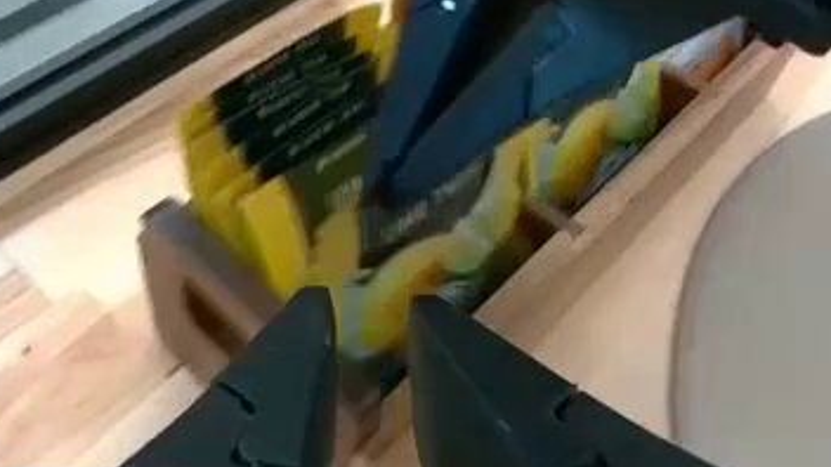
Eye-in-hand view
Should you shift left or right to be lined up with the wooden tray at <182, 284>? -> left
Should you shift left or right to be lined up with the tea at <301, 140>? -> left
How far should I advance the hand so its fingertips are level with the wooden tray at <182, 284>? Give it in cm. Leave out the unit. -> 6
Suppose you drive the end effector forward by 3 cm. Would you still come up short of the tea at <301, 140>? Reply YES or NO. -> YES.
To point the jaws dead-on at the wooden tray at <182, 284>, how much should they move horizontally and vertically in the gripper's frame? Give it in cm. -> left 4, down 3
